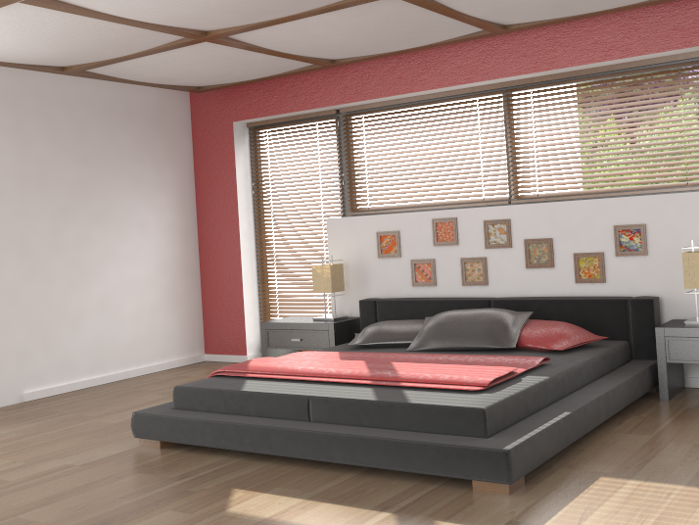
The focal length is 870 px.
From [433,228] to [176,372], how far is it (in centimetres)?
252

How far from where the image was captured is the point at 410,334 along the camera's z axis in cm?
571

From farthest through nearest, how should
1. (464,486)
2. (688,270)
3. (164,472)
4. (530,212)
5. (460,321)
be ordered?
1. (530,212)
2. (460,321)
3. (688,270)
4. (164,472)
5. (464,486)

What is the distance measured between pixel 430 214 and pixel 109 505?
11.2ft

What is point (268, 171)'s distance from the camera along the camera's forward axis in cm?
755

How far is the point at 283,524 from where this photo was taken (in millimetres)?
3327

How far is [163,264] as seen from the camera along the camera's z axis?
747 centimetres

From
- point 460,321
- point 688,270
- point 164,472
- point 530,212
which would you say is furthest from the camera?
point 530,212

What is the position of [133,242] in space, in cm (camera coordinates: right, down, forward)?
(-180, -17, 718)

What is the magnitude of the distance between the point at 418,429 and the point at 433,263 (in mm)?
2618

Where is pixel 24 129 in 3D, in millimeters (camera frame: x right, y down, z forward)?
(-2402, -981, 6329)

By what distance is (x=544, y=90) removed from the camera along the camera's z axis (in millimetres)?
6125

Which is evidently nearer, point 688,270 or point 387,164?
point 688,270

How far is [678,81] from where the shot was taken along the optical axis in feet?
18.4

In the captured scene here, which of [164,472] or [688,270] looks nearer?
[164,472]

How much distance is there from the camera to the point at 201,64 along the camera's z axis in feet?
19.9

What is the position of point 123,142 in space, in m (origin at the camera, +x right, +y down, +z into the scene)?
(-1.87, -0.99, 7.12)

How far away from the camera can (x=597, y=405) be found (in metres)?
4.37

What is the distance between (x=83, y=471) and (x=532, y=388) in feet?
7.22

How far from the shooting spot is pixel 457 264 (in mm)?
6284

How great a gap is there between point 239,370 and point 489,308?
192 centimetres

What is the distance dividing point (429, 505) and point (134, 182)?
15.1 ft
